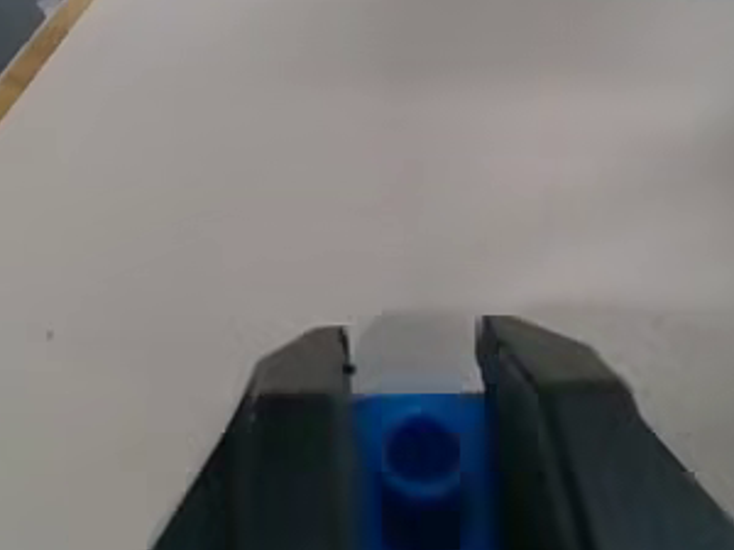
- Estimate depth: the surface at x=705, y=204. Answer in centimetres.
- The depth is 12.3 centimetres.
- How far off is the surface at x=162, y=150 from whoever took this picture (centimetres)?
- Around 12.4 centimetres.
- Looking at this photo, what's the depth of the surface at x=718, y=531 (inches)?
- Maybe 2.6 inches.
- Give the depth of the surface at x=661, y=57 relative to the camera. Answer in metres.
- I'd say 0.134 metres.
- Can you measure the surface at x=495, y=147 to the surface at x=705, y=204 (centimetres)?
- Estimated: 2.8 centimetres.
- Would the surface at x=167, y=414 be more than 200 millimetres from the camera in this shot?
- no
